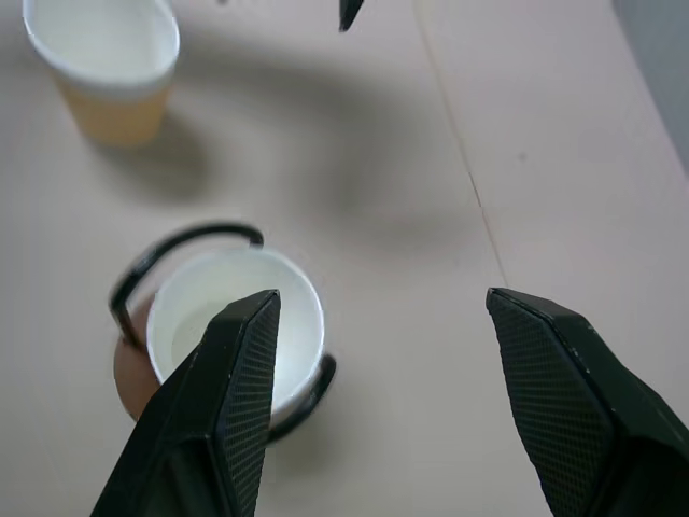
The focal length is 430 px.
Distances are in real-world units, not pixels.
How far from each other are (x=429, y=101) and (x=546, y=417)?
1.334 ft

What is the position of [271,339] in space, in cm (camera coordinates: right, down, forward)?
(-1.5, 1.8, 9.5)

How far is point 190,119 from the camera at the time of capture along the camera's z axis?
31.8 centimetres

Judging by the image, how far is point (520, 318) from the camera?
0.086 metres

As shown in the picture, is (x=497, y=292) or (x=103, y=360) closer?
(x=497, y=292)

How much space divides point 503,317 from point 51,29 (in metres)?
0.273

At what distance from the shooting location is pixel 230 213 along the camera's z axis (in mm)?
308

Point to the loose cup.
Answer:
[103, 65]

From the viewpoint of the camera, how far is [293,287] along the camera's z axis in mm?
211

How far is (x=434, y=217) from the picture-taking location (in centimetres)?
38.7

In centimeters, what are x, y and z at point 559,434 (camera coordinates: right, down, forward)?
(3.8, 3.0, 7.2)

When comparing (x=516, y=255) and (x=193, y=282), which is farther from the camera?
(x=516, y=255)

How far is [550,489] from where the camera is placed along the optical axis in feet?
0.248

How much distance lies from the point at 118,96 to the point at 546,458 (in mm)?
260

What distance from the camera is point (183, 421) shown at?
6.1 cm

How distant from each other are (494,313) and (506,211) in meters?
0.361

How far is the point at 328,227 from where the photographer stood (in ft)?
1.104

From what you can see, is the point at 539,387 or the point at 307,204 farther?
the point at 307,204
